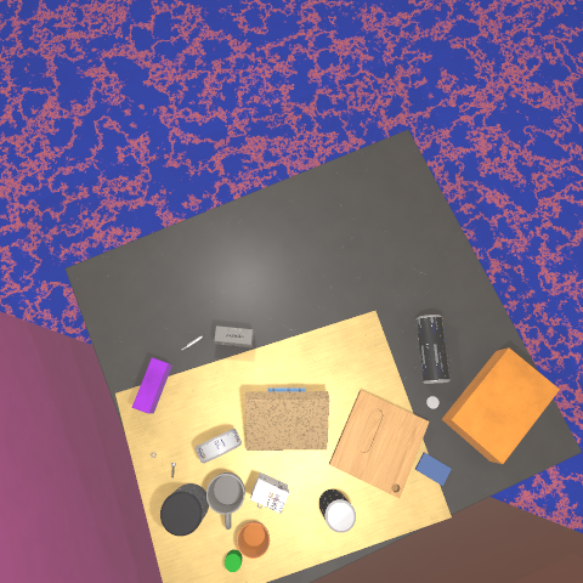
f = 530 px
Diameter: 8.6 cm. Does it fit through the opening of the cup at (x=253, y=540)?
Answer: Nope
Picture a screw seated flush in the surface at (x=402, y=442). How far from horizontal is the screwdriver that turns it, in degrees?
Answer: Approx. 90°
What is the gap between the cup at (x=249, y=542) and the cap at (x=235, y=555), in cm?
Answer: Approx. 1.2 cm
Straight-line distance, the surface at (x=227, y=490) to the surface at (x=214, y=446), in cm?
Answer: Approx. 11.9 cm
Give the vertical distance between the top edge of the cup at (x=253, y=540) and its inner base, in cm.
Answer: Approx. 4.6 cm
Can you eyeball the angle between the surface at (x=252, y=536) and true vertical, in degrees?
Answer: Approx. 89°
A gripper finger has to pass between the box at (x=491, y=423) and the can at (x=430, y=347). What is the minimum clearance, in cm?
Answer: Approx. 4.0 cm
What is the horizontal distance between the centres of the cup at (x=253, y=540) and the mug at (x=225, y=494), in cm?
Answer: Approx. 9.7 cm
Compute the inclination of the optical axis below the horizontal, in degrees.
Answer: Approx. 77°
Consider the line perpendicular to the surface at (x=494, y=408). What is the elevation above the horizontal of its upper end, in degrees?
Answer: Approx. 90°
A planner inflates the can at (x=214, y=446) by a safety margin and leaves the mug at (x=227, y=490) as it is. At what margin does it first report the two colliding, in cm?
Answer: Approx. 3.0 cm
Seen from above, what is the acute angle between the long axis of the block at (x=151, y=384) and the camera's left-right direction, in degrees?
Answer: Approx. 71°
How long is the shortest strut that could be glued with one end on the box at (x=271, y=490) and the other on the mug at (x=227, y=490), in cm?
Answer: Approx. 1.1 cm
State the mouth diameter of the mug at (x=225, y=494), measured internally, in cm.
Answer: Approx. 6.5 cm
